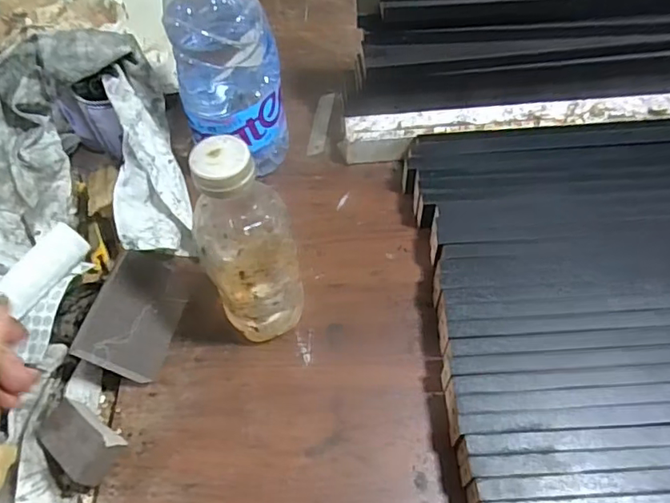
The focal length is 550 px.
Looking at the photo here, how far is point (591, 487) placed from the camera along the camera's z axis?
0.396 metres

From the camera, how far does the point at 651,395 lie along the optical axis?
431 mm

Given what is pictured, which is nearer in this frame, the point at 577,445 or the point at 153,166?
the point at 577,445

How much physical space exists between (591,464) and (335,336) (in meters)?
0.228

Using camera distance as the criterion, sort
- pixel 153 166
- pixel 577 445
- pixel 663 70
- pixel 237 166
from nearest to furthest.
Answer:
pixel 237 166 < pixel 577 445 < pixel 153 166 < pixel 663 70

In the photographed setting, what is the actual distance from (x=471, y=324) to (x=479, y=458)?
0.360ft

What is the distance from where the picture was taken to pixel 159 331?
19.04 inches

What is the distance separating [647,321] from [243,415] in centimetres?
35.0

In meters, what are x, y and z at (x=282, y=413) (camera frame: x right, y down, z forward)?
(-0.045, 0.137, 0.469)

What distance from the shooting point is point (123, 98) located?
51.6 cm

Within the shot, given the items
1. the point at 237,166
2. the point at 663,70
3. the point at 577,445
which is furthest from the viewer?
the point at 663,70

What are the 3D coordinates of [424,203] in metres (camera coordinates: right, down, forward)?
(0.088, -0.047, 0.543)

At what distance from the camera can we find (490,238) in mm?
516

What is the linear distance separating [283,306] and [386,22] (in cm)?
29.0

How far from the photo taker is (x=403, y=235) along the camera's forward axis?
567 mm

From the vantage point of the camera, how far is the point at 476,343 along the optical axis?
0.463 m

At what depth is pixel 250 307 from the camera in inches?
17.65

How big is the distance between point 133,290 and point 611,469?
0.404 metres

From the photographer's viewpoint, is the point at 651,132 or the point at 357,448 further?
the point at 651,132

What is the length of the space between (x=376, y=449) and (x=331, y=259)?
191 millimetres

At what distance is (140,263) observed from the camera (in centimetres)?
49.2

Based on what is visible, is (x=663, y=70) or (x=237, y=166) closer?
(x=237, y=166)

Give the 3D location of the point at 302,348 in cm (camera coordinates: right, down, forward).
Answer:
(-2.9, 8.8, 50.3)
